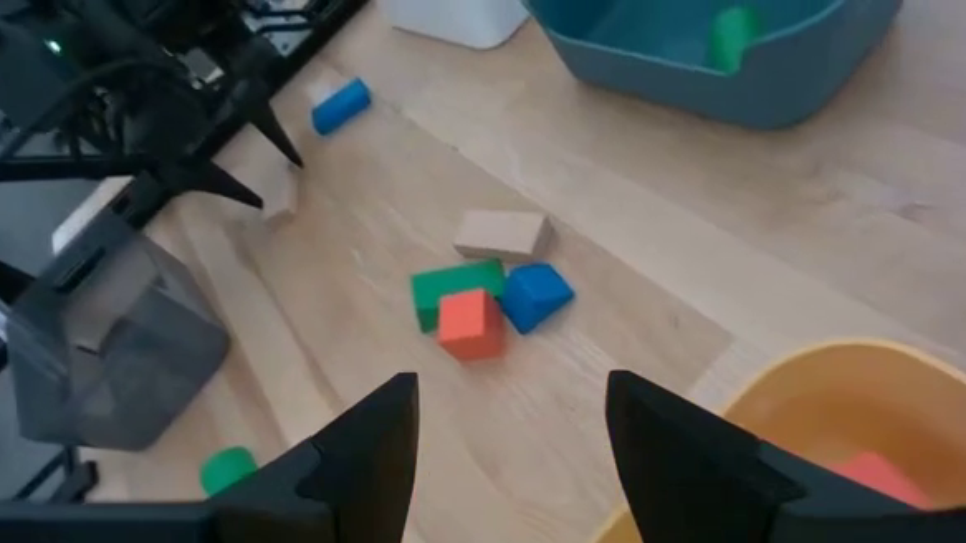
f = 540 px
### After exchanging the positions of the red block at (870, 470) and the blue block at (540, 292), would the camera see the blue block at (540, 292) as the nearer of the two?
yes

### If the robot pushed the blue block at (540, 292) sideways toward the red block at (870, 470), would it push to the left or right, as seen by the camera?
right

### Moving straight from the camera at a steady speed, which of the blue block at (540, 292) or the red block at (870, 470) would be reached sooner?
the red block

### If I crop a thin strip at a time from the right side, which of the red block at (870, 470) or the blue block at (540, 292) stays in the picture longer?
the blue block

### Pulling the yellow bin at (859, 396) toward the side edge of the photo it's farthest from: left or right?
left

### If you convert top-origin pixel y to y-up coordinates using y' = height - y, which has the smaller y', the red block at (870, 470) or the blue block at (540, 292)?
the red block

